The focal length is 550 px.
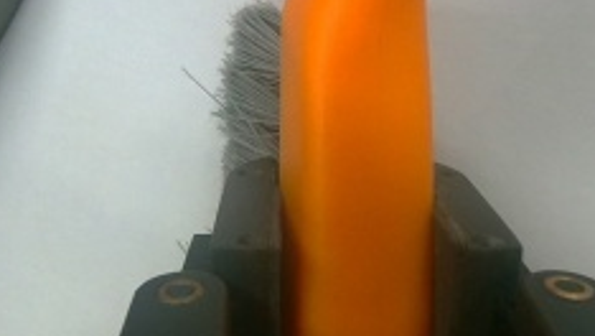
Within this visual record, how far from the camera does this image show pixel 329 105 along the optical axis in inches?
2.89

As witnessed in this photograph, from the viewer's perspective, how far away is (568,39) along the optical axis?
0.119 metres

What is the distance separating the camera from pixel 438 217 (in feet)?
0.273

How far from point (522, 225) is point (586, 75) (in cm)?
3.4

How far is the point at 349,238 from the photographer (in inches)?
3.12

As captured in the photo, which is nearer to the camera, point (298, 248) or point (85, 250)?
point (298, 248)

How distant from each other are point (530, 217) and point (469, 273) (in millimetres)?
50

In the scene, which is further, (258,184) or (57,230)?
(57,230)

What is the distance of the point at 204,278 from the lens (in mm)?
74

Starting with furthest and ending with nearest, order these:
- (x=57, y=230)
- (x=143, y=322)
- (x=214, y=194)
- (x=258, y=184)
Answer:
1. (x=57, y=230)
2. (x=214, y=194)
3. (x=258, y=184)
4. (x=143, y=322)

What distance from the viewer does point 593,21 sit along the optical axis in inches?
4.63

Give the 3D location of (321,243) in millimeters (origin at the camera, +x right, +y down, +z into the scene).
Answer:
(4, 11, 80)

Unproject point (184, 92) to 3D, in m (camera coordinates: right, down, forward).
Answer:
(-0.031, -0.021, 0.156)

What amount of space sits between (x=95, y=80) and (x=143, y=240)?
0.171 feet

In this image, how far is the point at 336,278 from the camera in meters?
0.080

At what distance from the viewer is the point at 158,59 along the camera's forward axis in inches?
6.34

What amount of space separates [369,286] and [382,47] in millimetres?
34
